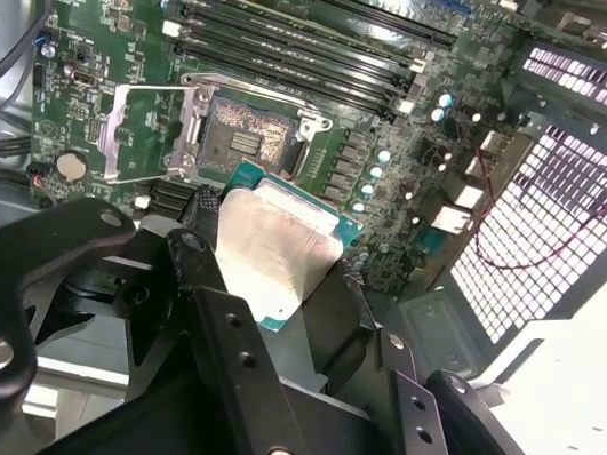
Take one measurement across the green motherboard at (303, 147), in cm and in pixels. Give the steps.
Physical size: about 30.2 cm
Endpoints: (32, 147), (473, 147)
Apparent size = 473 - 32 = 441 px
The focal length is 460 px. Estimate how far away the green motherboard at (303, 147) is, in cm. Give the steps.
Distance = focal length * physical size / apparent size = 460 * 30.2 / 441 = 31.5 cm
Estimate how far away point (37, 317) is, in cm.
8.7
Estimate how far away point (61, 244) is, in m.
0.09
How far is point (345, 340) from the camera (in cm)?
12.3
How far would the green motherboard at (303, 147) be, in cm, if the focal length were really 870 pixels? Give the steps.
Distance = focal length * physical size / apparent size = 870 * 30.2 / 441 = 59.6 cm
